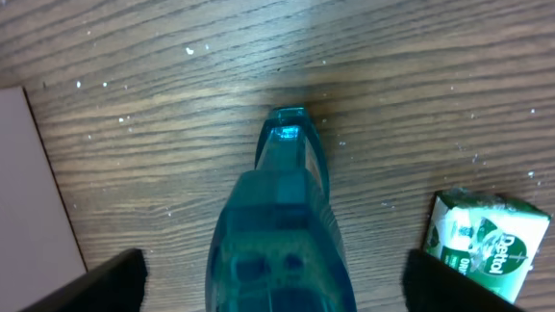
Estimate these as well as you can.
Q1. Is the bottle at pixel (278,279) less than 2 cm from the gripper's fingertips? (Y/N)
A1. N.

